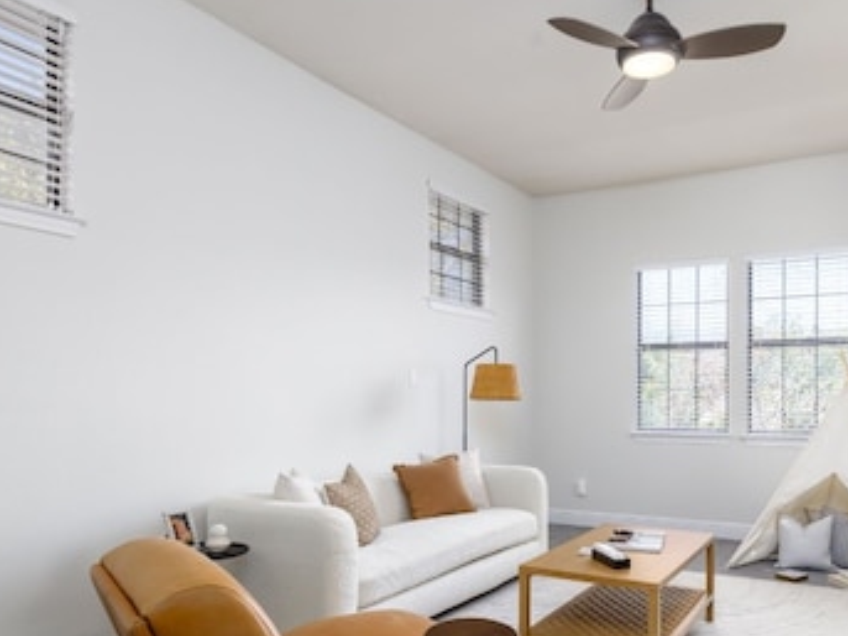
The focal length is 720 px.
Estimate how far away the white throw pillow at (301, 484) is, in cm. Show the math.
Opposite edges: (272, 491), (323, 499)
Physical size ≈ 25.1 cm
Apparent size = √((323 - 272)² + (499 - 491)²) = 52 px
Distance from the camera = focal length · physical size / apparent size = 720 · 25.1 / 52 = 347.5 cm
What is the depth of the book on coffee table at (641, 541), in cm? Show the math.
Opposite edges: (611, 540), (665, 542)
Physical size ≈ 26.8 cm
Apparent size = √((665 - 611)² + (542 - 540)²) = 54 px
Distance from the camera = focal length · physical size / apparent size = 720 · 26.8 / 54 = 357.3 cm
